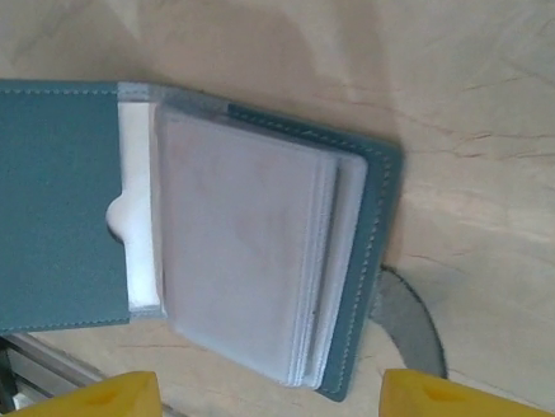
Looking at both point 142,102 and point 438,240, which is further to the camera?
point 142,102

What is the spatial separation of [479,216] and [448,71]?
0.041 m

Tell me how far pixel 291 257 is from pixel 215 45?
71mm

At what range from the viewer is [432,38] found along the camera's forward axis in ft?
0.413

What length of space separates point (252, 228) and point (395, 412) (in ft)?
0.290

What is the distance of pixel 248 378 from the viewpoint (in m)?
0.216

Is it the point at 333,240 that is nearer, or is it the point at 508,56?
the point at 508,56

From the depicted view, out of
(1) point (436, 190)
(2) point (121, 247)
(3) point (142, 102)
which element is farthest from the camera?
(2) point (121, 247)

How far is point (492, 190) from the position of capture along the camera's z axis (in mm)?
135

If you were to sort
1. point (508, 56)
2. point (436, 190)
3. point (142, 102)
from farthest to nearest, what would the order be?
point (142, 102), point (436, 190), point (508, 56)

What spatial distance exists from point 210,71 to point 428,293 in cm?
9.8

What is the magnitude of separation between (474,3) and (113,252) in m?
0.149

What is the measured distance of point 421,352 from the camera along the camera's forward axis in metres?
0.167

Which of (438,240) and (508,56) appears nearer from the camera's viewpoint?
(508,56)

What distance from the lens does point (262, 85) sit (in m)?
0.154

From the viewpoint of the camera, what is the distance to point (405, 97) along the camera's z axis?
0.135 meters

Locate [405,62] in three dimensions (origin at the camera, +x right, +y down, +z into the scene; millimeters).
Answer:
(34, -38, 132)

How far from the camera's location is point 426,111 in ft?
0.440

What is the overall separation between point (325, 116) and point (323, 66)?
14 millimetres

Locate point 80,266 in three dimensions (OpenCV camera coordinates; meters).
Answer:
(-0.077, 0.023, 0.193)

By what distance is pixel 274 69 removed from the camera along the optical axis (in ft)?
0.491

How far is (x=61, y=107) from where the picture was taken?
16.5cm

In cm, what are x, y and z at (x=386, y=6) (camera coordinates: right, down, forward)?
(2.8, -5.1, 12.8)
